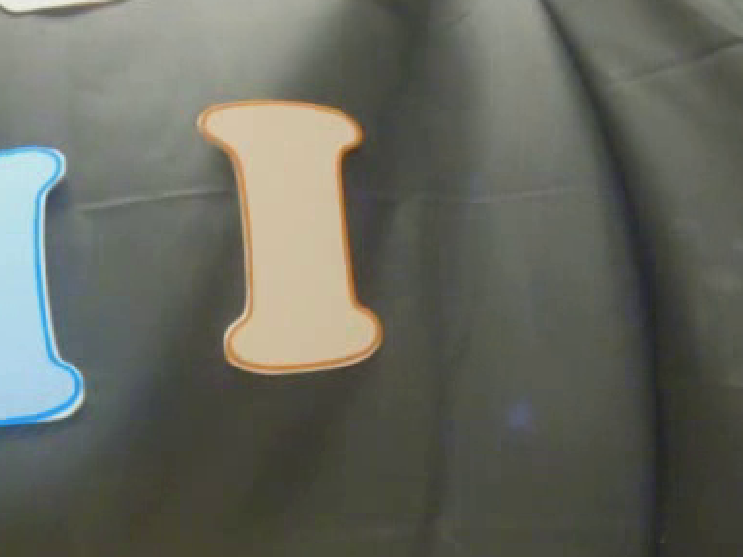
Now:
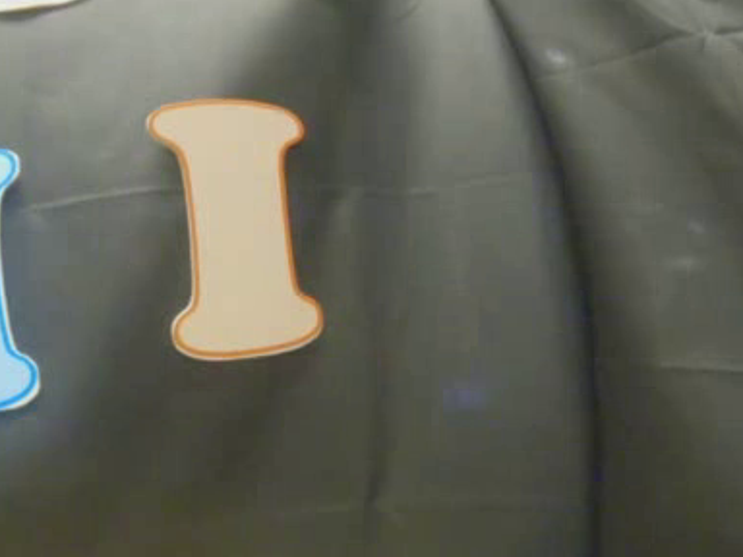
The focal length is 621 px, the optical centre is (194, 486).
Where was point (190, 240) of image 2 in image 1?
[244, 246]
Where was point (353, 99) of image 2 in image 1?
[409, 103]
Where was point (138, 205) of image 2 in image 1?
[189, 209]
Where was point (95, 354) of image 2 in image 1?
[143, 365]
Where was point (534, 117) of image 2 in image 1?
[595, 125]
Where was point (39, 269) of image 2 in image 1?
[86, 274]
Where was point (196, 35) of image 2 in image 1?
[247, 36]
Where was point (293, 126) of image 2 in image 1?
[350, 130]
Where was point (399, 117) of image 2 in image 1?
[457, 122]
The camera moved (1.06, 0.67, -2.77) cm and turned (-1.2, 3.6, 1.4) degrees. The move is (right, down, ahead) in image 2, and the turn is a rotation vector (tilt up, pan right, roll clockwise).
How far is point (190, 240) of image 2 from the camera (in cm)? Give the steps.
In image 1: (244, 246)
Lens distortion: too large to triangulate
Depth ≈ 56.4 cm
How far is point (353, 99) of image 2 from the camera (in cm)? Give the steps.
In image 1: (409, 103)
Lens distortion: too large to triangulate
Depth ≈ 55.9 cm
